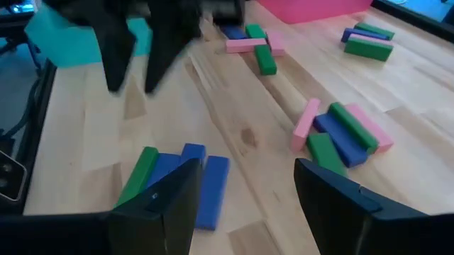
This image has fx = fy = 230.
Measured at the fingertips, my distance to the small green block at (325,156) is 17.3 centimetres.
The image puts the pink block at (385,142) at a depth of 26.2 centimetres.
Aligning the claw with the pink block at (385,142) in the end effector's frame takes 16.5 centimetres right and 5.2 centimetres down.
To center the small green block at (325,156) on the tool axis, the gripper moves 9.2 centimetres right and 6.4 centimetres down.
